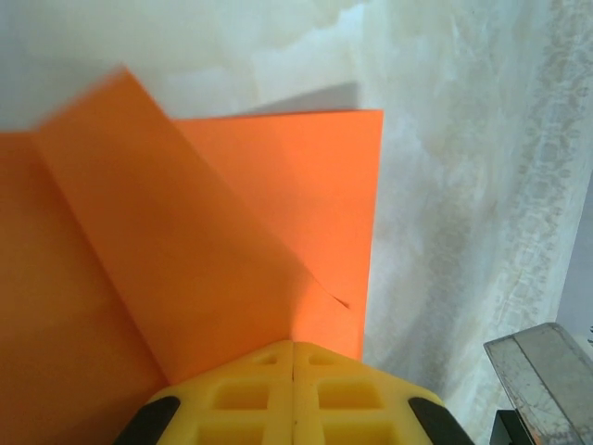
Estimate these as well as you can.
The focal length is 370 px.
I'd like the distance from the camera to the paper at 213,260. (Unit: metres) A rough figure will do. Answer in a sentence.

Along the camera's viewing axis, the paper at 213,260 is 0.07 m out.

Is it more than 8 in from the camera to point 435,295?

nope

